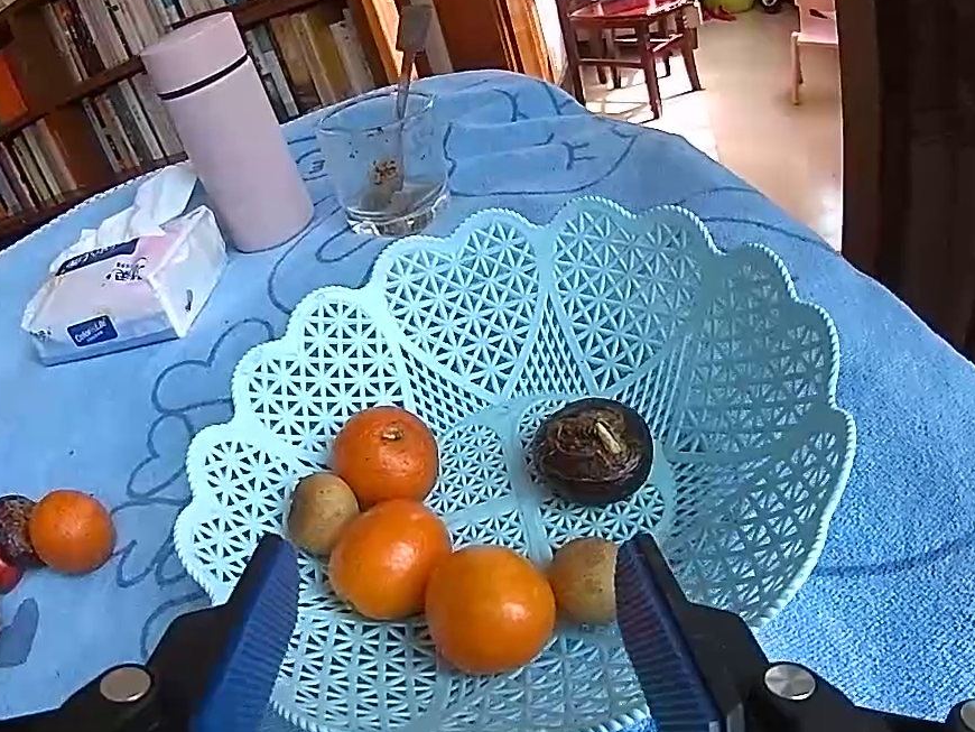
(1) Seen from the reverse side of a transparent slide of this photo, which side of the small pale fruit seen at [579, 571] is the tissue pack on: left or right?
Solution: Right.
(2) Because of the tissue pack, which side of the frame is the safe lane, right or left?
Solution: Right.
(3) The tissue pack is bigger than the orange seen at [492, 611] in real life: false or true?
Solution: True.
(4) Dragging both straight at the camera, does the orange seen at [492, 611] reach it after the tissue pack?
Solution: No.
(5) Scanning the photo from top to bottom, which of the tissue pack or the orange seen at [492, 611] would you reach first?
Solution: The tissue pack.
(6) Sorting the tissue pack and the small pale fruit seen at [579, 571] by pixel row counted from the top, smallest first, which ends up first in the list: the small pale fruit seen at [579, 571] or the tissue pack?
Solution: The tissue pack.
